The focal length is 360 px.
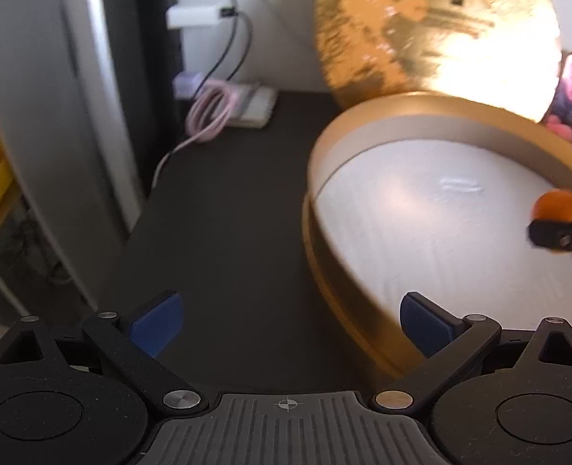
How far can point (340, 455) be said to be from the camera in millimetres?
49

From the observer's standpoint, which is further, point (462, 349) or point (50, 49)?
point (50, 49)

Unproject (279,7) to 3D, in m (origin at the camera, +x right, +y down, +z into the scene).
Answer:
(-0.010, -0.328, 0.455)

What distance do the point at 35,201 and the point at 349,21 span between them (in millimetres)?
541

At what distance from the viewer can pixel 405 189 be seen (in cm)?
36.0

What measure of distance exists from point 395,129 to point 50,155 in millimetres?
454

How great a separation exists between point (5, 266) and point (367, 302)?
2.017ft

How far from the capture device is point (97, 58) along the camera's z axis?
32.6cm

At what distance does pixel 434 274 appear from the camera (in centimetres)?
28.7

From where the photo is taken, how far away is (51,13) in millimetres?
272

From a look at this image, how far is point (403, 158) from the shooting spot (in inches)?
15.47

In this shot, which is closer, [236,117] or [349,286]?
[349,286]

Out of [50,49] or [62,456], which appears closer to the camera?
[62,456]

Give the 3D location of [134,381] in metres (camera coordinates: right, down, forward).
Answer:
(-0.032, 0.032, 0.067)

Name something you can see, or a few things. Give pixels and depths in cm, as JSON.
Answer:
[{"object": "black table", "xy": [226, 199], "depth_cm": 37.4}]

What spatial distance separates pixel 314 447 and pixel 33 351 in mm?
81

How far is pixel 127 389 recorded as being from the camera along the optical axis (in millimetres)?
63

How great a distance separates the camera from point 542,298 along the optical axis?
0.867 feet
